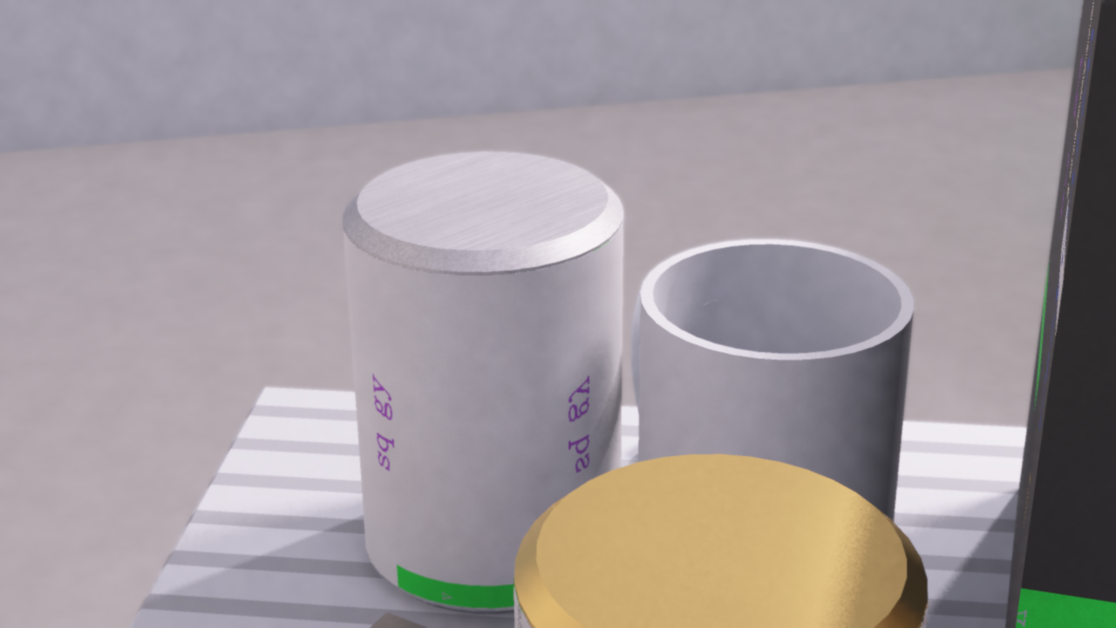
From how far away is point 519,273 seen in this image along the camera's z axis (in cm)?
42.5

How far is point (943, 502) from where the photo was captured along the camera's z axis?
1.712 ft

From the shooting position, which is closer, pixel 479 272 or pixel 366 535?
pixel 479 272

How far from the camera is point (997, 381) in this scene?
2.463 m

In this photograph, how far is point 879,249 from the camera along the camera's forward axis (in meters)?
2.864

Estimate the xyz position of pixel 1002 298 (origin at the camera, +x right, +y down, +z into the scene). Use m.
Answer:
(0.694, -0.024, 2.698)

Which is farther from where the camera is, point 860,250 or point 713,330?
point 860,250

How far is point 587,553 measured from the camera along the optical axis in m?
0.309

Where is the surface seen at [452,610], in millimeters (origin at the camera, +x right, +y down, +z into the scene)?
(-29, 81, 474)

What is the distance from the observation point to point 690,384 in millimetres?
411

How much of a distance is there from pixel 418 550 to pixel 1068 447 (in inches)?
7.73

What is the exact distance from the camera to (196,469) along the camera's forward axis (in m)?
2.272

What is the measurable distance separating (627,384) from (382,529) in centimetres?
199.7

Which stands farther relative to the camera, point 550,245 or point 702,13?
point 702,13

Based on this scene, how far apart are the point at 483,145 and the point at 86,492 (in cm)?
129.8

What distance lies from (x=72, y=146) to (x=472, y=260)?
304.6 centimetres

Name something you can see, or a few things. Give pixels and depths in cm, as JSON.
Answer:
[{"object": "can", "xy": [479, 361], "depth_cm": 43.4}]

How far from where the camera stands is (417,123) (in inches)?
134.35
